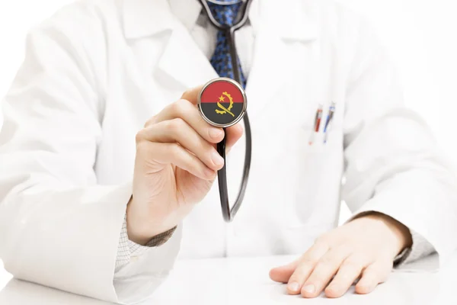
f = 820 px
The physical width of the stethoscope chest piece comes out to 46 millimetres.
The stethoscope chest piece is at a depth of 761 millimetres.
